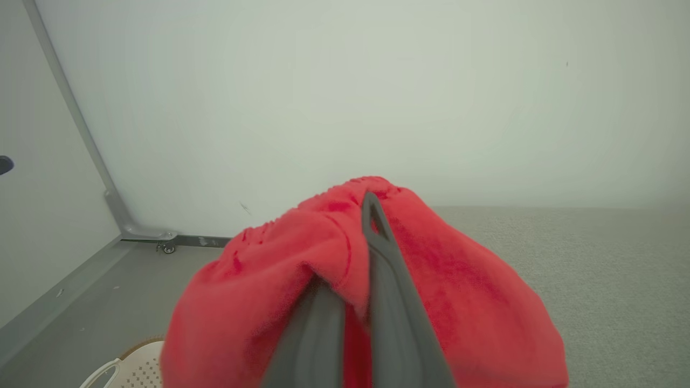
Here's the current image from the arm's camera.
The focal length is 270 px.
Q1. Distance of the point at (65,349) from the lens?
A1. It's about 677 mm away.

Q2. What is the distance between the camera and the point at (505,236)?
A2. Approximately 436 mm.

Q3. Which of these is closer to the viewer: the point at (80,138) or the point at (607,310)?
A3. The point at (607,310) is nearer the lens.

Q4. Is the gap between the camera and the point at (192,108) smaller than 1000 mm?
A4. yep

Q5. Let me check the distance from the point at (65,349) to the point at (80,138).
A5. Best guess: 635 mm.

Q6. What distance separates the point at (607,310) from the point at (505,236)?
A6. Looks like 156 mm.

Q7. Camera distance of the point at (45,149)?
A7. Maybe 742 mm.

